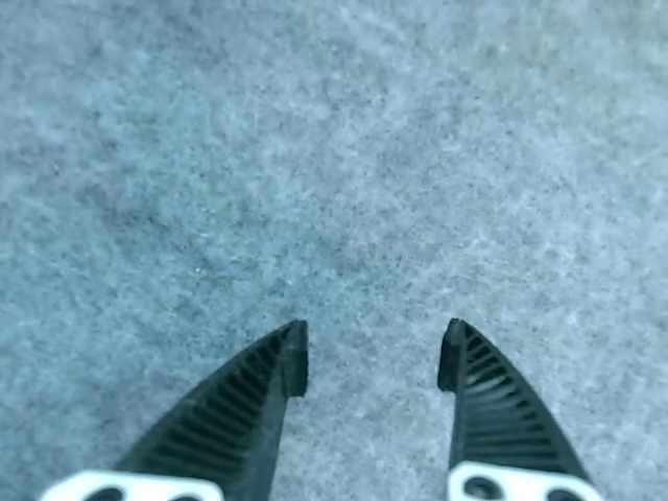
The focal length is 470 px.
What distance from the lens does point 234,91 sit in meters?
0.140

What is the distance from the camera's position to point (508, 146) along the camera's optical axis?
0.150 metres

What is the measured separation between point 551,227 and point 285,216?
0.083 m

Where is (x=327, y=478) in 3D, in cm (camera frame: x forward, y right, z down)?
(13.2, -0.6, 6.3)

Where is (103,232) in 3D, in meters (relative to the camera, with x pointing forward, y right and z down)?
(0.131, -0.068, -0.005)

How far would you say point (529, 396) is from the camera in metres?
0.096

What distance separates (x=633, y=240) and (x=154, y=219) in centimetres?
14.7

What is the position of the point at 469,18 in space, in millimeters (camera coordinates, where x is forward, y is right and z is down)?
(153, 39, -75)

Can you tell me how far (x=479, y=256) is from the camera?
0.473ft

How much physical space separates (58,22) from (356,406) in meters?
0.140

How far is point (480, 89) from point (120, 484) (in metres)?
0.140

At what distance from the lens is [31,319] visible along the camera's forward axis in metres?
0.127

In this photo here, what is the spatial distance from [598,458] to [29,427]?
0.162 meters

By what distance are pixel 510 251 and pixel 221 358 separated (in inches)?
3.62

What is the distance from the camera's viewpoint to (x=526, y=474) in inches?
2.97

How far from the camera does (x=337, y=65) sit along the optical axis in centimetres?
14.5

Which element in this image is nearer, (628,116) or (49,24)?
(49,24)

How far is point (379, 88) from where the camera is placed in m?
0.146

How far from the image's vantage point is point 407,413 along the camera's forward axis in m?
0.137
